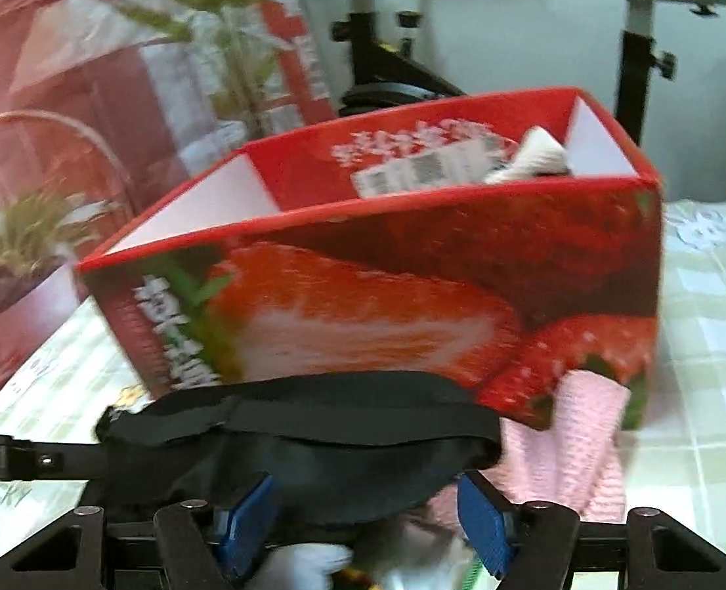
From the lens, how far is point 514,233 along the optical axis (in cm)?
17.7

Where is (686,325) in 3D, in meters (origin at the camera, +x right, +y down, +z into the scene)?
(0.203, 0.012, 0.260)

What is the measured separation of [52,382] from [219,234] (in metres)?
0.350

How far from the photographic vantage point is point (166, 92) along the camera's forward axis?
71.8 cm

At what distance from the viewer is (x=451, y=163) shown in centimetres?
39.0

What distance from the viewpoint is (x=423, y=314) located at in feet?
0.684

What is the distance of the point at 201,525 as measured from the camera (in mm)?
87

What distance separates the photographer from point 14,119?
0.518 meters

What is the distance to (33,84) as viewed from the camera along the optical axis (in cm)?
53.1

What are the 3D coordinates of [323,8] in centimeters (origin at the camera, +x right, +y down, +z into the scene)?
(-10.1, -76.0, 113.1)

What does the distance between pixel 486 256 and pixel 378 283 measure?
0.047 metres

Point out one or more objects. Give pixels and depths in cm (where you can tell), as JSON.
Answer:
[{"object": "white plush", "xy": [297, 570]}, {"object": "red strawberry box", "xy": [389, 288], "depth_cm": 20.6}, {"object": "black eye mask", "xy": [310, 439], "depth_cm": 17.4}, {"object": "pink knit cloth", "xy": [566, 445], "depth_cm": 17.8}]

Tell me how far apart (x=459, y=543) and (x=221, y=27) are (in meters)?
0.894

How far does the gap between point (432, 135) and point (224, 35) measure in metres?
0.614

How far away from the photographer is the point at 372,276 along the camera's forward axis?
0.205m

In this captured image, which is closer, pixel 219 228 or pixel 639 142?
pixel 219 228

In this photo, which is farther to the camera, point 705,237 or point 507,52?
point 507,52

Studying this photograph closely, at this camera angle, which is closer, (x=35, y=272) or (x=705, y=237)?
(x=705, y=237)
